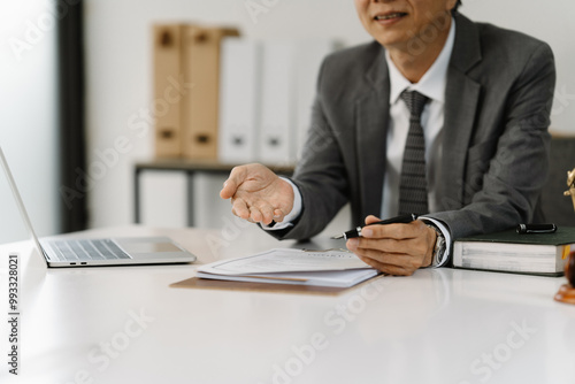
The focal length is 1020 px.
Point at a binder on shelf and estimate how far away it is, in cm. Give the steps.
Position in the image: (201, 90)
Opposite edges: (198, 158), (205, 28)
Apparent size = √((205 − 198)² + (158 − 28)²) = 130 px
Physical size ≈ 34.7 cm
Distance from the camera = focal length × physical size / apparent size = 1020 × 34.7 / 130 = 272.3 cm
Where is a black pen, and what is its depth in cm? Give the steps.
Position in the image: (377, 223)
Opposite edges: (332, 238), (416, 215)
Apparent size = √((416 − 332)² + (238 − 215)²) = 87 px
Physical size ≈ 11.4 cm
Distance from the camera = focal length × physical size / apparent size = 1020 × 11.4 / 87 = 133.7 cm
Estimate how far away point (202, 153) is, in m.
2.745
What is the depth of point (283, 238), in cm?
158.6
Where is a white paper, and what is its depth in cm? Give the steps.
Position in the image: (285, 262)
Opposite edges: (198, 269), (370, 267)
Apparent size = √((370 − 198)² + (269 − 267)²) = 172 px
Physical size ≈ 23.0 cm
Distance from the camera = focal length × physical size / apparent size = 1020 × 23.0 / 172 = 136.4 cm
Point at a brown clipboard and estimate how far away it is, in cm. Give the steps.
Position in the image: (267, 286)
Opposite edges: (170, 284), (384, 275)
Apparent size = √((384 − 170)² + (284 − 275)²) = 214 px
Physical size ≈ 26.6 cm
Distance from the camera = focal length × physical size / apparent size = 1020 × 26.6 / 214 = 126.8 cm
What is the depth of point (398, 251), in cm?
131.1
